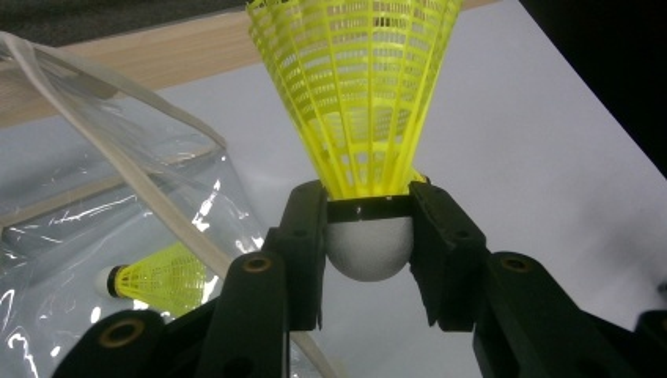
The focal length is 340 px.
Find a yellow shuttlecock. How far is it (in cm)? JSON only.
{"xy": [162, 279], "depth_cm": 27.3}
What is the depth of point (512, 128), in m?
0.472
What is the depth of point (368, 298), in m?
0.340
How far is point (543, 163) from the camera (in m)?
0.462
